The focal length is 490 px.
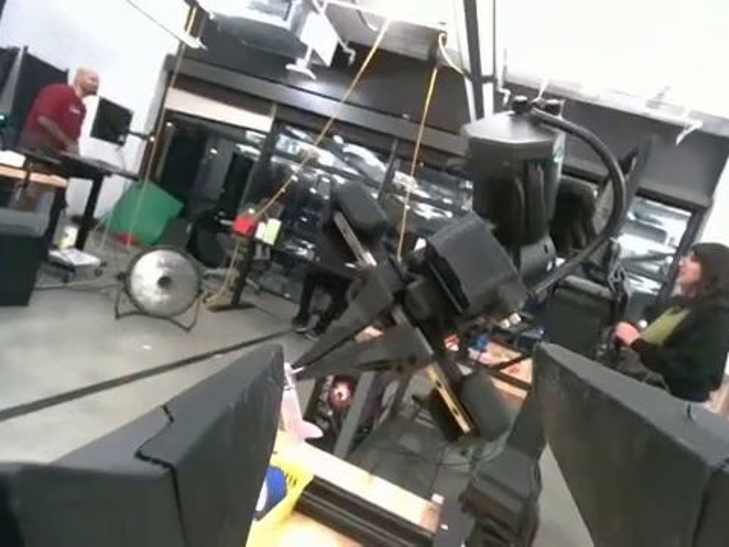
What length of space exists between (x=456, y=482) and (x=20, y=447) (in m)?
1.919

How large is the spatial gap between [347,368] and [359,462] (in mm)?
2196

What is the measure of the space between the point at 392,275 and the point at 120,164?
4209mm

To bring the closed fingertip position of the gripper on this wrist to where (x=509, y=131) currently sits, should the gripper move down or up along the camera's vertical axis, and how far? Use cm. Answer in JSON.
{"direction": "up", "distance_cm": 10.9}

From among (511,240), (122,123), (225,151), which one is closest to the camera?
(511,240)

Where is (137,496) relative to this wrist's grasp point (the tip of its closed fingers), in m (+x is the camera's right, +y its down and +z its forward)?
(-0.034, 0.003, -0.059)

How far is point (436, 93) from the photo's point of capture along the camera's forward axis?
4807 mm

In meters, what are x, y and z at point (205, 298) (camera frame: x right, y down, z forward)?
(-1.482, 0.235, 4.594)

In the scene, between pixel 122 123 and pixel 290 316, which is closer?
pixel 122 123

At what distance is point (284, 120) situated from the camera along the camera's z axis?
5080 millimetres

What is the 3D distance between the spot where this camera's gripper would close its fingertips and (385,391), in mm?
2767

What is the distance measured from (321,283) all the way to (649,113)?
340.0 cm

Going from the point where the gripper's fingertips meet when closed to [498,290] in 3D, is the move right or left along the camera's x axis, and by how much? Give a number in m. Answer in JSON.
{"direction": "right", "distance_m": 0.062}

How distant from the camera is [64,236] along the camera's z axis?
390.1cm

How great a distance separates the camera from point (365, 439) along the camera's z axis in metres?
2.512

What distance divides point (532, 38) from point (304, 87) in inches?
88.53

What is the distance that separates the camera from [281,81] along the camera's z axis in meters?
5.056

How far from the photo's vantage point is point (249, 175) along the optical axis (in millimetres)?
5088

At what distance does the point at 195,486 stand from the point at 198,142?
561.9 cm

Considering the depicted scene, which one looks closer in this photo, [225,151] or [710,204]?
[710,204]

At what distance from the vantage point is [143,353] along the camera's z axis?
3.119 metres

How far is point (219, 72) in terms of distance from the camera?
5.115m

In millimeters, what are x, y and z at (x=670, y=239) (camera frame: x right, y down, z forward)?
(2808, -313, 4472)

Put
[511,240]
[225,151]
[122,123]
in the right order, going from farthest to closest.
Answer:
[225,151]
[122,123]
[511,240]

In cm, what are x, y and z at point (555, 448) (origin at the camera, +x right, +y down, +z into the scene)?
(3.8, 3.5, 9.6)

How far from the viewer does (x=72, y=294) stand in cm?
373.5

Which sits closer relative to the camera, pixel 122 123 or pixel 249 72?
pixel 122 123
